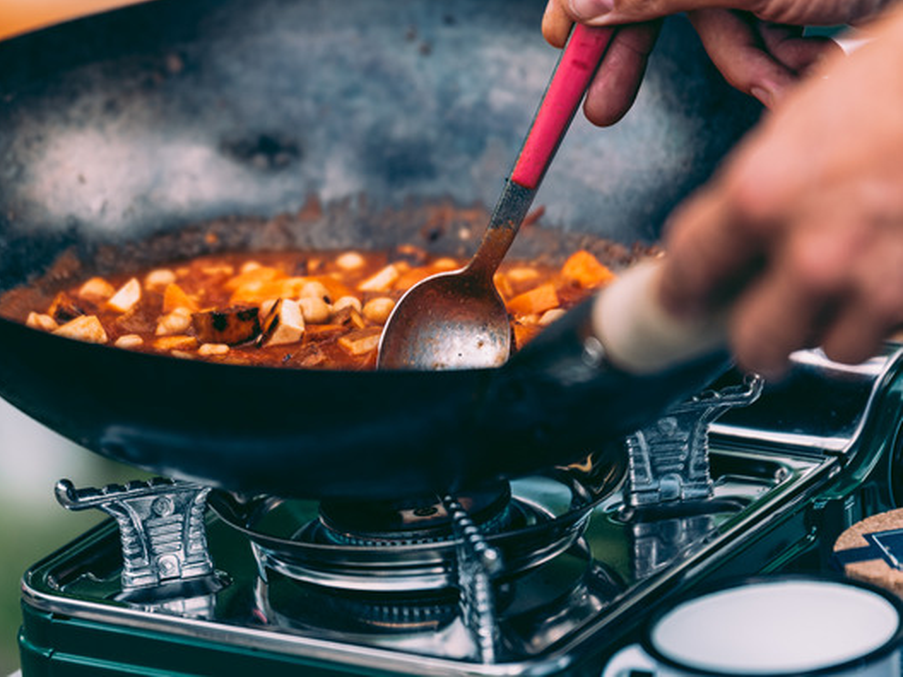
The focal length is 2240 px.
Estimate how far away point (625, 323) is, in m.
0.535
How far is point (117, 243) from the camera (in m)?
0.809
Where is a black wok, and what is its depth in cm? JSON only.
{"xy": [271, 178], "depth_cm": 83.1}
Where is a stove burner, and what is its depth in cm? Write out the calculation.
Location: (418, 534)
Edges: (253, 551), (623, 479)
Span in pixels = √((623 - 253)² + (551 - 479)²) = 377 px
Actual span ≈ 11.1 cm
Depth = focal length × actual span / span in pixels = 2240 × 11.1 / 377 = 66.0 cm
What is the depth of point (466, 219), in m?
0.814
